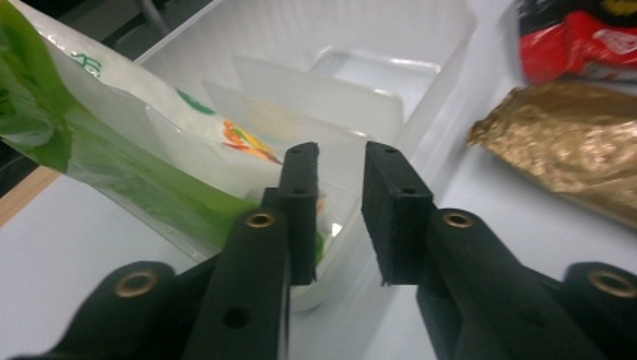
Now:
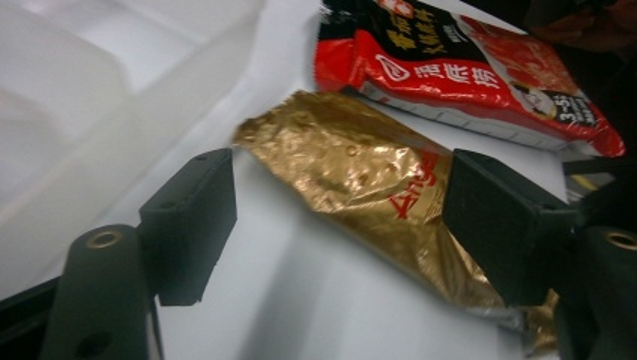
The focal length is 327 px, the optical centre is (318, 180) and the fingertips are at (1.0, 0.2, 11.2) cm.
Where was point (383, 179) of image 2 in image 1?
[632, 155]
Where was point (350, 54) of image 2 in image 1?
[563, 40]
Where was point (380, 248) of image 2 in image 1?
[631, 219]
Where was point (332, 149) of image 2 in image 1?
[566, 135]
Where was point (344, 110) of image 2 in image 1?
[568, 96]
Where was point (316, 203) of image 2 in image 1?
[555, 184]
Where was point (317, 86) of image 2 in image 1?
[528, 79]
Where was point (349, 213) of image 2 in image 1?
[594, 191]
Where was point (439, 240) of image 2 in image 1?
out of view
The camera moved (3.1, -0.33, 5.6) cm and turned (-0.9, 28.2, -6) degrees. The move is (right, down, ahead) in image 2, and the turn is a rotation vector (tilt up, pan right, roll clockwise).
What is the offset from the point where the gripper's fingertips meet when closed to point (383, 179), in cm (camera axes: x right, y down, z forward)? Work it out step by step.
Same point in image 1: (632, 155)
Lens distortion: small, but the point shifts too little to triangulate reliably
Estimated depth ≈ 16.2 cm
Right of the camera = (x − centre x) × depth / focal length = (383 − 318) × 16.2 / 327 = 3.2 cm
Down from the camera = (y − centre y) × depth / focal length = (179 − 180) × 16.2 / 327 = 0.0 cm
From the fingertips = (right, down, depth) − fingertips = (3.2, 0.0, 16.2) − (1.0, 0.2, 11.2) = (2.2, -0.2, 5.0) cm
Between the fingers? no
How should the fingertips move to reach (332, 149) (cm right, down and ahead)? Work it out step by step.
Same point in image 1: (566, 135)
Lens distortion: too large to triangulate
Estimated depth ≈ 16.4 cm
Right of the camera = (x − centre x) × depth / focal length = (332 − 318) × 16.4 / 327 = 0.7 cm
Down from the camera = (y − centre y) × depth / focal length = (149 − 180) × 16.4 / 327 = -1.6 cm
From the fingertips = (right, down, depth) − fingertips = (0.7, -1.6, 16.4) − (1.0, 0.2, 11.2) = (-0.3, -1.8, 5.2) cm
Between the fingers? no
